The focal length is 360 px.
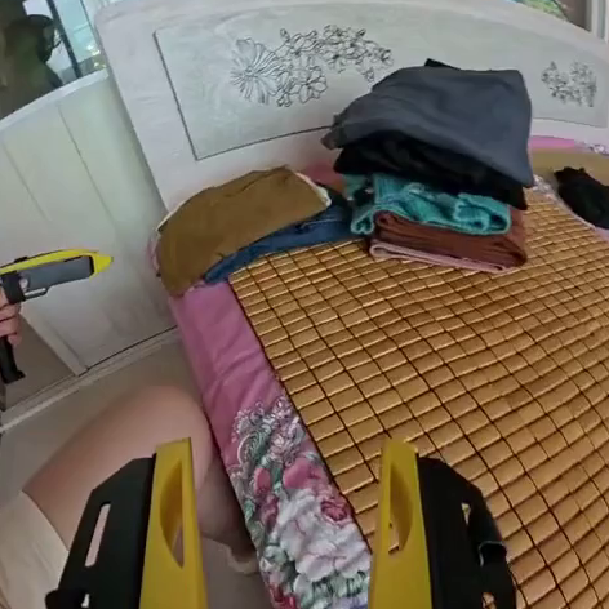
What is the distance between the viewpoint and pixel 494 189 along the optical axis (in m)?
0.629

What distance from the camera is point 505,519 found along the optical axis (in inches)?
12.18

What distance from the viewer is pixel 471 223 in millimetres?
652

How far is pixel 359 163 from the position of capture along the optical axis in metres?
0.704

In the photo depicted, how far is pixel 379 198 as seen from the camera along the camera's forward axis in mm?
695

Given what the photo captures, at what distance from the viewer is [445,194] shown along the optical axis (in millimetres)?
660
